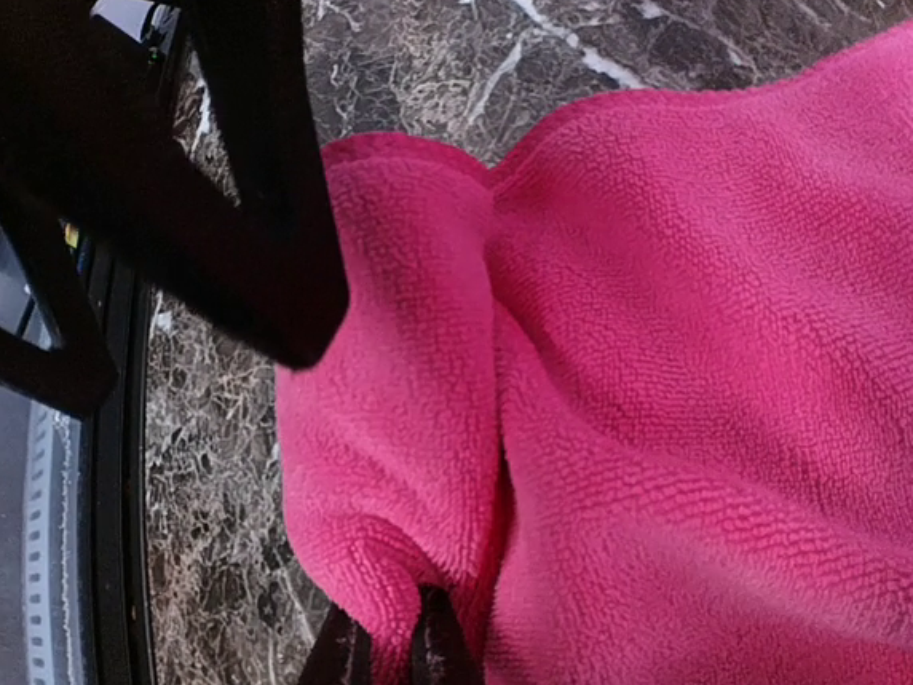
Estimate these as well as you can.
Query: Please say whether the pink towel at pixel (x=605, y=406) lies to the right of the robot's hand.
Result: Yes
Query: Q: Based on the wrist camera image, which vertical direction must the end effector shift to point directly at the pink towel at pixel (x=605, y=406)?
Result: Move up in the image.
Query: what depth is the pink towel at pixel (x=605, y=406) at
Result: The pink towel at pixel (x=605, y=406) sits about 8.6cm away.
